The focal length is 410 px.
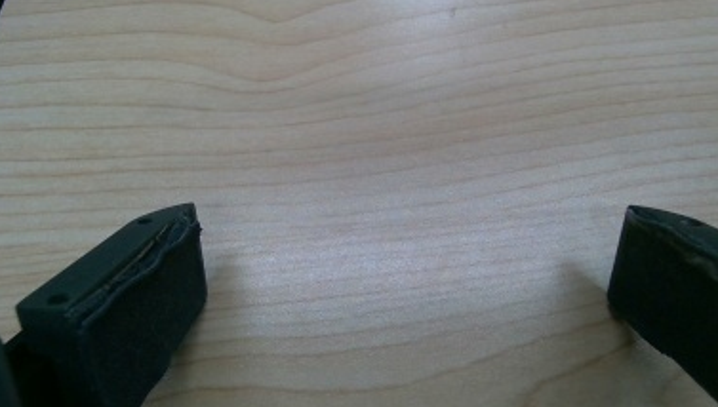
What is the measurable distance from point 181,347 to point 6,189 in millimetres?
77

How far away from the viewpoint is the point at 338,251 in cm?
10.9

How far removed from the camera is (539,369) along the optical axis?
95mm

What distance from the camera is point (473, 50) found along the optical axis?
13.8 cm

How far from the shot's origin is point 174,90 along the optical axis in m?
0.134

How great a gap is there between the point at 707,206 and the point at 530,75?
0.062m

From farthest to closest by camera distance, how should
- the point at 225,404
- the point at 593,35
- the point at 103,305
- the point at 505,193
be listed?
the point at 593,35
the point at 505,193
the point at 225,404
the point at 103,305

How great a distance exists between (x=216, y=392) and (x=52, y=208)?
72 mm

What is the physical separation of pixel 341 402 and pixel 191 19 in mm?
135

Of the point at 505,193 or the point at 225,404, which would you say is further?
the point at 505,193

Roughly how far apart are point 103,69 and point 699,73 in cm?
19.5

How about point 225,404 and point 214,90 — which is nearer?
point 225,404

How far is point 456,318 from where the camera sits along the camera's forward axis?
0.329 ft

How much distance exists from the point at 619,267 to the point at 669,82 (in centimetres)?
8.4

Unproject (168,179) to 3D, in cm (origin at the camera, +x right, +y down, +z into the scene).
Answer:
(-5.5, -0.7, 11.9)

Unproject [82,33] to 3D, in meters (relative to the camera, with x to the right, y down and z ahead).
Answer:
(-0.096, -0.059, 0.146)

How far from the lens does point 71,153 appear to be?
124 millimetres

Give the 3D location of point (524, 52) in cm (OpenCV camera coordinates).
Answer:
(5.5, -5.0, 13.7)

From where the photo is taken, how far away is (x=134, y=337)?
0.215ft

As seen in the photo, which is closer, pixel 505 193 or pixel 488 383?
pixel 488 383

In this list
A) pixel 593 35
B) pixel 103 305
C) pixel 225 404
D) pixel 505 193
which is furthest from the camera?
pixel 593 35

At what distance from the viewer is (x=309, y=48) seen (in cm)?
14.0

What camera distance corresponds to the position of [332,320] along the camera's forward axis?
3.97 inches
